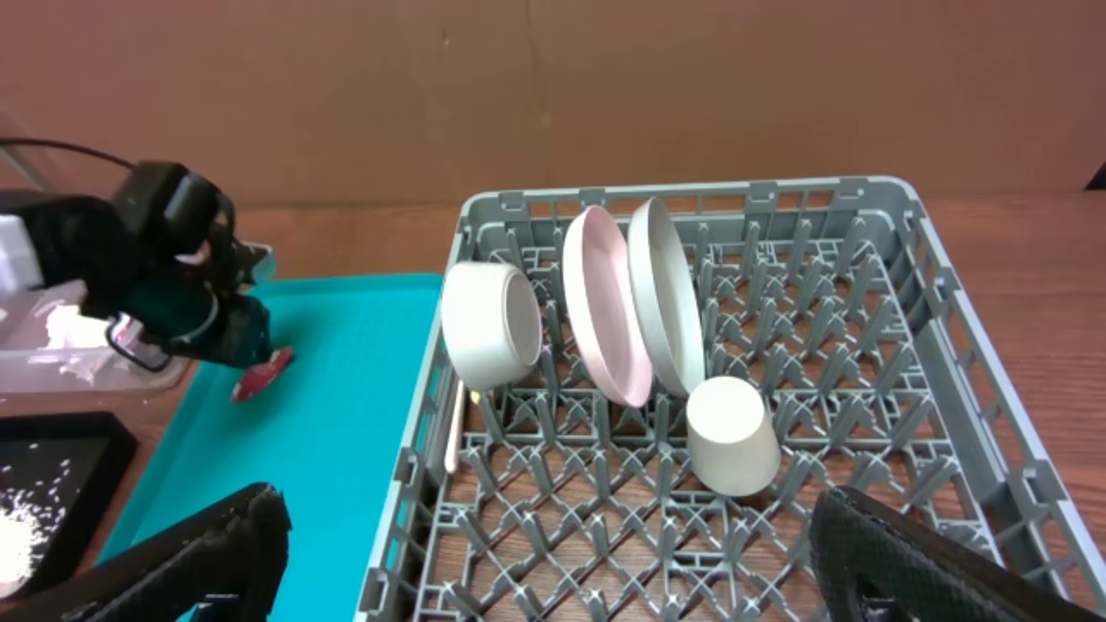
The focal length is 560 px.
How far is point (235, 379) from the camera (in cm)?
65.7
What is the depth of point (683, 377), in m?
0.50
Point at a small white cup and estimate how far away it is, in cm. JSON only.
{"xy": [489, 303], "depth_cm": 45.1}
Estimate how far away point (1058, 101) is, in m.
0.60
